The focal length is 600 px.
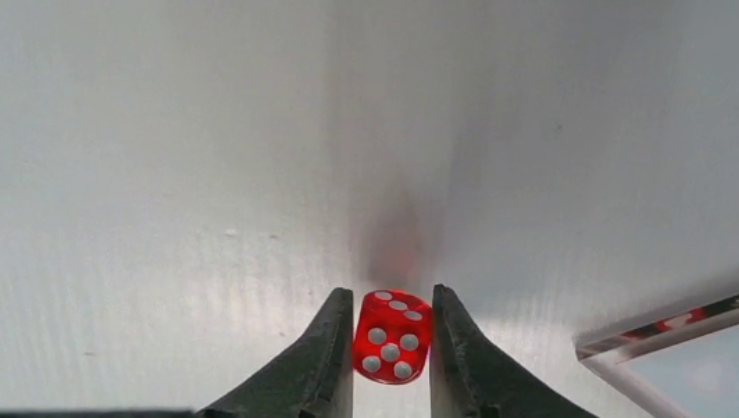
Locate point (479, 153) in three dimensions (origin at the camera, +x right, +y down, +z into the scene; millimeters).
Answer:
(27, -14, 147)

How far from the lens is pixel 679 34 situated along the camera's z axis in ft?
0.436

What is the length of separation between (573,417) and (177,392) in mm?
139

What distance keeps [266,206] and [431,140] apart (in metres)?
0.046

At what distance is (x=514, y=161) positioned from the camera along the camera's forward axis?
0.146m

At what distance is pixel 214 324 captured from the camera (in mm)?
171

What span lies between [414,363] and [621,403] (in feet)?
0.215

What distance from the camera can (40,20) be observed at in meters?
0.153

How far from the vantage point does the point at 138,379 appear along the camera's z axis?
17.9 centimetres

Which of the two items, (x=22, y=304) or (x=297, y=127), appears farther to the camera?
(x=22, y=304)

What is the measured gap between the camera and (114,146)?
15.9cm

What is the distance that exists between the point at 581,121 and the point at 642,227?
0.031 m

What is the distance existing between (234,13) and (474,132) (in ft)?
0.211

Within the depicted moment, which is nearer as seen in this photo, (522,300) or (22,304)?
(522,300)

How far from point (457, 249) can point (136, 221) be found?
8.7 centimetres

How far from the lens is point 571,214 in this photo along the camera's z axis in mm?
148

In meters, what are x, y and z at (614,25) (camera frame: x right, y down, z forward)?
(0.056, -0.042, 0.135)

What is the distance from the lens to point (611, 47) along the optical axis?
0.136m

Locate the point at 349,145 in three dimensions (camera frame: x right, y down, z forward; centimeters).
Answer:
(-0.5, -1.6, 15.1)

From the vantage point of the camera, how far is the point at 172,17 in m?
0.148
